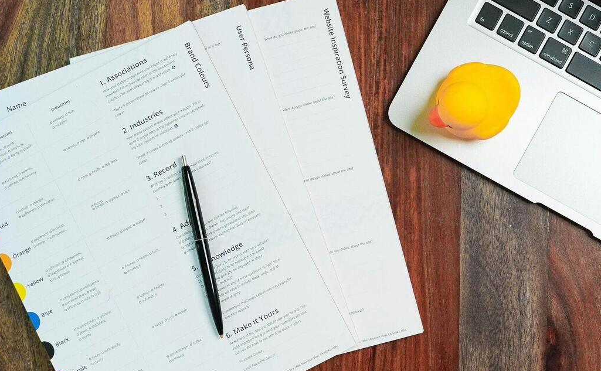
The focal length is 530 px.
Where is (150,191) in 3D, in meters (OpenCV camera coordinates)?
(-0.15, 0.01, 0.51)

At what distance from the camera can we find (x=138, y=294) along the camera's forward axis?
0.51m

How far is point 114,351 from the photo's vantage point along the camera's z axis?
1.67 feet

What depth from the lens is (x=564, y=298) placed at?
1.78 feet

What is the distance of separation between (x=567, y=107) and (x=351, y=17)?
0.23m

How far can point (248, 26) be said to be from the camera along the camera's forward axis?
53 cm

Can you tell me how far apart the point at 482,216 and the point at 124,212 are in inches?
14.2

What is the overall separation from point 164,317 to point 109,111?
209mm

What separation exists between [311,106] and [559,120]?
25 centimetres

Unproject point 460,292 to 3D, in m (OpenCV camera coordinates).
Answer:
(0.17, 0.11, 0.54)

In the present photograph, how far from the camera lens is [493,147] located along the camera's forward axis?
1.71 feet

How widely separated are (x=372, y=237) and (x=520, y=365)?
20 cm

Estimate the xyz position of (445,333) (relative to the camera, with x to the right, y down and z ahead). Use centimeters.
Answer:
(15, 15, 54)

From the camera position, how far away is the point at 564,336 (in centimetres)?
54

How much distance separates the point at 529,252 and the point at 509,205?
54 millimetres

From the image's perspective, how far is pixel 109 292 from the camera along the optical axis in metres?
0.51

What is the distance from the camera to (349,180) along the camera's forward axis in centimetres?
53

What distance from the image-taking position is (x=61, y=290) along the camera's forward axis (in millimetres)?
509
